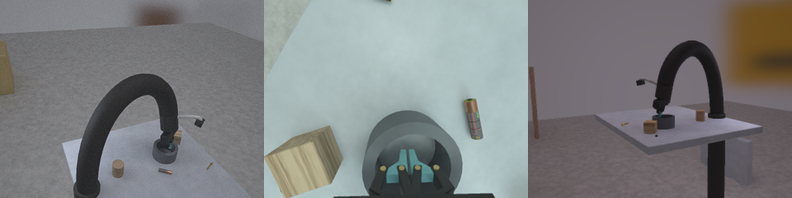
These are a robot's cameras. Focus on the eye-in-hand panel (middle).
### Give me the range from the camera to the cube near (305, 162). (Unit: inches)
5.6 in

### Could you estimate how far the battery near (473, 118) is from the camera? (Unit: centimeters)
18.3 cm

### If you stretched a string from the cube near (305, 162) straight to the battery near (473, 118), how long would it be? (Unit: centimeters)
18.5 cm

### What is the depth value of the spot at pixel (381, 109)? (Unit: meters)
0.187 m

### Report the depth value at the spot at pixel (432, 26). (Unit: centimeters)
17.6 cm

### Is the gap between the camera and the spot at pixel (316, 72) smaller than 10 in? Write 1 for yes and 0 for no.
1

